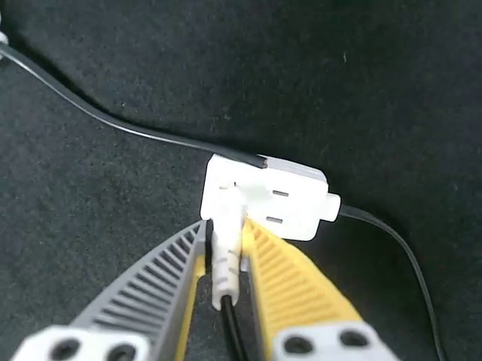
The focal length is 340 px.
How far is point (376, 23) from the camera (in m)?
0.15
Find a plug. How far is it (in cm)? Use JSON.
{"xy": [287, 195], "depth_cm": 14.9}
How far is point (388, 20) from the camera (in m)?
0.15
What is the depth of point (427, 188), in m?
0.17
